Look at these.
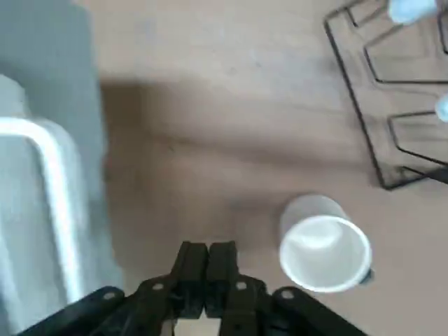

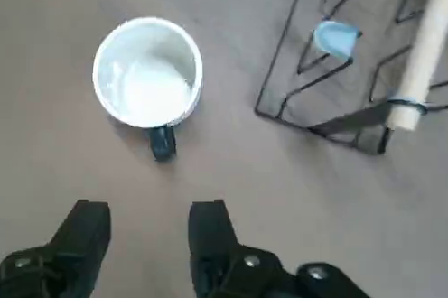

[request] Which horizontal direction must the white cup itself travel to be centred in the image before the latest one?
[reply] Left.
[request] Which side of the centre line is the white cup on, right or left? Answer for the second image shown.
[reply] Left.
